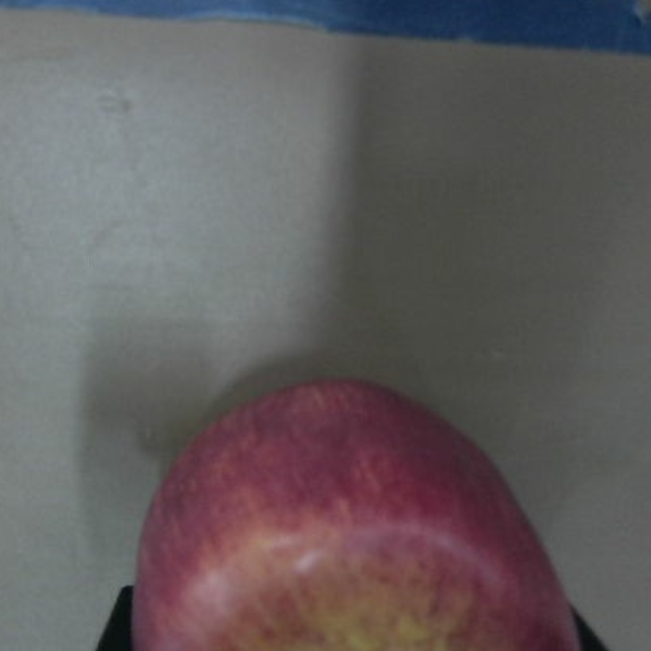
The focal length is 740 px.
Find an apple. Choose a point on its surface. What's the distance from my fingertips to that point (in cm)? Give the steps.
Where the fingertips would meet: pixel (335, 613), depth ≈ 16.0 cm
Apple: pixel (346, 572), depth ≈ 11.1 cm
Forward = object depth − fingertip depth = 11.1 − 16.0 = -4.9 cm
Right of the fingertips ≈ -0.2 cm
Down from the fingertips ≈ -2.4 cm
Straight-line distance = √(forward² + right² + down²) = √((-4.9)² + (-0.2)² + (-2.4)²) = 5.5 cm
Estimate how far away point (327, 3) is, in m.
0.134
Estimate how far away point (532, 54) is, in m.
0.138
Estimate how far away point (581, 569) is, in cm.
17.6
